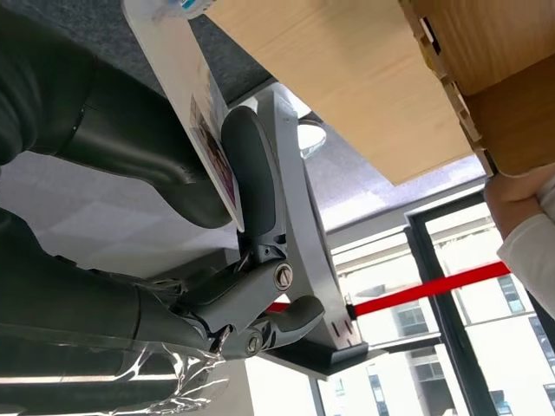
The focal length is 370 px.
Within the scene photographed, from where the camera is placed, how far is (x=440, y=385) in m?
3.110

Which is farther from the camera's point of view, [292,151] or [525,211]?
[292,151]

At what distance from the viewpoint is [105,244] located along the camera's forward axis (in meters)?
2.456

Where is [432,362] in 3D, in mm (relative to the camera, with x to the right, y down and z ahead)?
(1300, 1306, 3182)

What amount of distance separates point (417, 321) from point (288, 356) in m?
2.647

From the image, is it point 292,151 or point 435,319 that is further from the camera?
point 435,319

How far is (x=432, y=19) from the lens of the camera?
0.200 m

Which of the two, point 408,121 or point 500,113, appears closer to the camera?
point 500,113

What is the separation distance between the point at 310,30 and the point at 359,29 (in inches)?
1.49

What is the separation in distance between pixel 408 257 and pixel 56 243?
2868mm

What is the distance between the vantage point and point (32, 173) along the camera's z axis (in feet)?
5.248

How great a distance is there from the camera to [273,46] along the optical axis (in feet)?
0.873

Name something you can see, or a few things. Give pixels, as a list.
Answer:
- ID card (198, 103)

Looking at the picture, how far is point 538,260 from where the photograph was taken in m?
0.714

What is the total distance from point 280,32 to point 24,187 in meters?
1.845

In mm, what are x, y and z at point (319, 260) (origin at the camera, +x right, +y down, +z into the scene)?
(146, 185, 1325)

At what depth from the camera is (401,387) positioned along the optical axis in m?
3.246

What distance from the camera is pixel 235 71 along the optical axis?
127.2 centimetres
